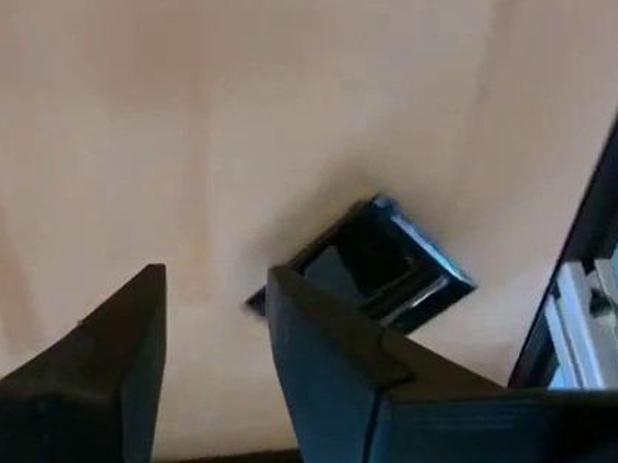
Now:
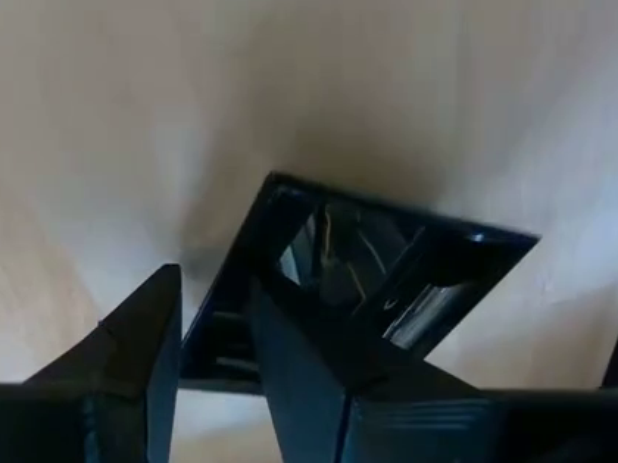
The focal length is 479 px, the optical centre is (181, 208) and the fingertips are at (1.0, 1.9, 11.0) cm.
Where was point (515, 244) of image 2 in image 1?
[460, 288]
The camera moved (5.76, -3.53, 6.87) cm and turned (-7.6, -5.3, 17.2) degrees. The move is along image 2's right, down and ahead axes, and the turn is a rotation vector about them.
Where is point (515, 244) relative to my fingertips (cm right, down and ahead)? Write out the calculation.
Match in image 1: (460, 288)
Lens distortion: small
With the camera's turn undone = (460, 288) rotated by (7.6, 5.3, -17.2) degrees = (524, 130)
Shift in y = 130 − 244 = -114 px
Pixels from centre = 130 − 208 = -78 px
Depth = (focal length × move down − pixels from centre × move ahead) / shift = (479 × (-3.53) − (-78) × 6.87) / (-114) = (-1690.87 − (-535.86)) / (-114) = -1155.01 / (-114) = 10.1 cm
Right of the camera ≈ 7.2 cm
Down from the camera ≈ 0.8 cm
From the fingertips = (right, down, depth) − fingertips = (7.2, 0.8, 10.1) − (1.0, 1.9, 11.0) = (6.2, -1.1, -0.9) cm
Would the fingertips close on that exact spot? no
